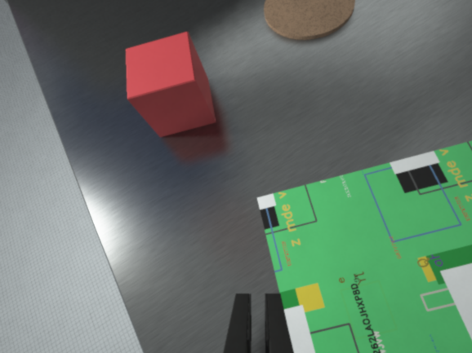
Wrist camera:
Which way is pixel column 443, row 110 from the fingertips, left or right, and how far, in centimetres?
With respect to the gripper tips, the lateral displacement of pixel column 443, row 110 is 15.1 cm to the right.
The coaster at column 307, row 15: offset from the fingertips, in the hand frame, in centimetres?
The gripper-frame move from the fingertips to the coaster is 5.1 cm to the right, 18.5 cm up and 21.3 cm forward.
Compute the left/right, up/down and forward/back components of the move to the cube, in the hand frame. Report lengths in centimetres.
The arm brings its fingertips to the cube by translating the gripper 6.5 cm to the left, 10.8 cm up and 11.6 cm forward.
